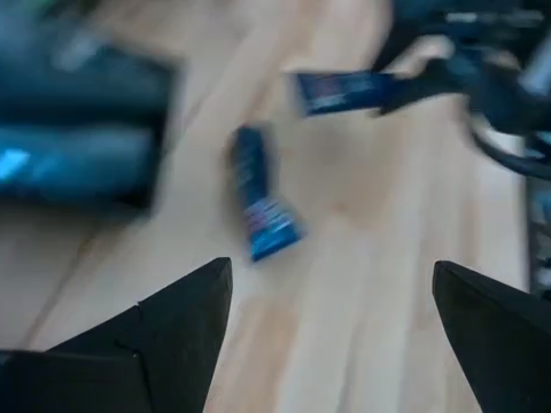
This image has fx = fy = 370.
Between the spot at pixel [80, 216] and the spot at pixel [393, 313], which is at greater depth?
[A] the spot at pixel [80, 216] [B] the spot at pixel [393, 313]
[B] the spot at pixel [393, 313]
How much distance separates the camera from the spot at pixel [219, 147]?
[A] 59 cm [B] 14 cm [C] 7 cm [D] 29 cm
[D] 29 cm
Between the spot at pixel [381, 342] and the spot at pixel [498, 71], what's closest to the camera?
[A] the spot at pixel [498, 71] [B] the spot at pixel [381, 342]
[A] the spot at pixel [498, 71]
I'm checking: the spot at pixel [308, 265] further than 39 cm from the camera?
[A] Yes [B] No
[B] No
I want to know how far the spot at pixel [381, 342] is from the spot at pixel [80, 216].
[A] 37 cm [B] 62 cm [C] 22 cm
[C] 22 cm
